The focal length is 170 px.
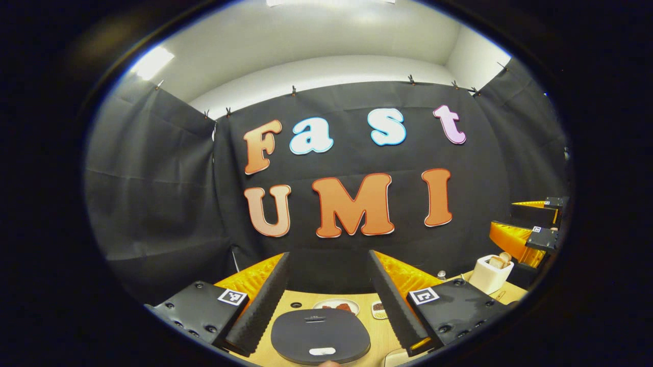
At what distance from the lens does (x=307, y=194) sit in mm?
776

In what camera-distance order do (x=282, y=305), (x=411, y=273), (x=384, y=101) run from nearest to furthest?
(x=411, y=273) → (x=282, y=305) → (x=384, y=101)

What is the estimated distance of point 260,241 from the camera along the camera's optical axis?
0.87 m

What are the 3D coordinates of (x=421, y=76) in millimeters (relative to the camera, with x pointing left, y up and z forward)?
(-642, 838, 707)

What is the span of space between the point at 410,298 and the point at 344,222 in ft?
2.18

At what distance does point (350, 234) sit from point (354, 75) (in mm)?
1159

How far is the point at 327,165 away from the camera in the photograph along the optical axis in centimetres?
76.3

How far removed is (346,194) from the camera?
0.72 metres

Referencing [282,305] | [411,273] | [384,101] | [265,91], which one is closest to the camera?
[411,273]

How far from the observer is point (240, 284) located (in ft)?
0.26

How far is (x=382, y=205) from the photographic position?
2.198ft

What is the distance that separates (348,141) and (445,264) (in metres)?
0.85

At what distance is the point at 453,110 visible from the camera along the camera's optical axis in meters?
0.58

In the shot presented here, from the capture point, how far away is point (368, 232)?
2.223 ft

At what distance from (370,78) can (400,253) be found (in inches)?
45.24

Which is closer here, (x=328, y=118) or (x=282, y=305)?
(x=282, y=305)

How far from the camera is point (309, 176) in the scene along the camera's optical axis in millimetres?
782

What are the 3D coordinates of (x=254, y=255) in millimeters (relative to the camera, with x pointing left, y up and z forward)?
(476, -529, 933)

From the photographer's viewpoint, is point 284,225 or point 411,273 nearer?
point 411,273

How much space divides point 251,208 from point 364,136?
75.5 centimetres

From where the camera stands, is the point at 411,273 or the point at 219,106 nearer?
the point at 411,273

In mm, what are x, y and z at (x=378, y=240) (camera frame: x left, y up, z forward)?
(-238, -279, 664)

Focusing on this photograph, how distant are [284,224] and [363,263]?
1.490 feet
